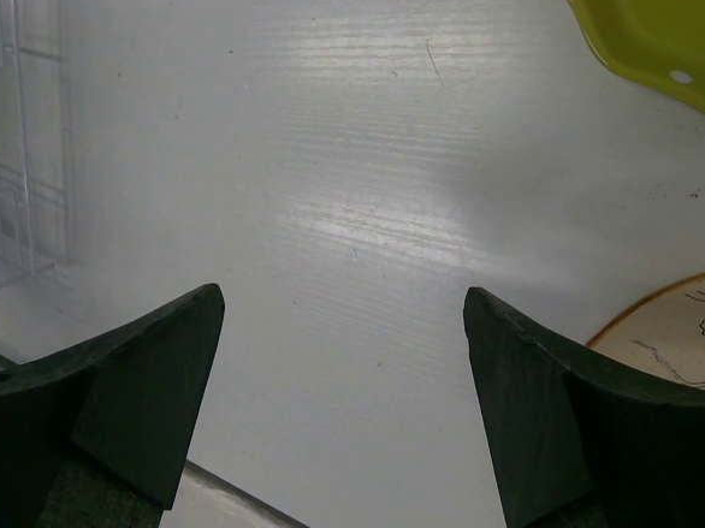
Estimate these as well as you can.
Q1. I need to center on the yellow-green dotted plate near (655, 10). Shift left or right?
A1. right

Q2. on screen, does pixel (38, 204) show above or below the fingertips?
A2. above

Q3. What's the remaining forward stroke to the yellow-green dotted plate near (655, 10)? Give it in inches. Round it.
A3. 3 inches

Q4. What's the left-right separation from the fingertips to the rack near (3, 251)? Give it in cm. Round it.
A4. left 32 centimeters

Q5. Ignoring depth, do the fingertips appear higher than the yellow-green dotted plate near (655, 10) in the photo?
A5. no

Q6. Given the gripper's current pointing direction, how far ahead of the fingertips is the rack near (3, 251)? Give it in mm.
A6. 180 millimeters

